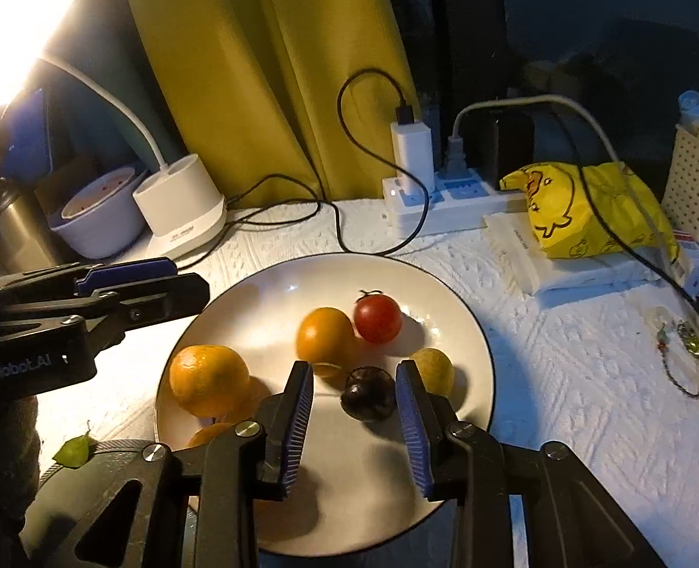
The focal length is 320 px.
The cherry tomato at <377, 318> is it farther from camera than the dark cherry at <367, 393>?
yes
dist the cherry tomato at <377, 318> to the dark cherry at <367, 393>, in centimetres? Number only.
4.6
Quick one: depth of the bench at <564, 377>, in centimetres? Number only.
14.4
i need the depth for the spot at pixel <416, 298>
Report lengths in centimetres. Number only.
18.4
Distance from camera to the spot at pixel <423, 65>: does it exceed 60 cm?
no
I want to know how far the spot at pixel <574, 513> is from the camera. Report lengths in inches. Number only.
1.6
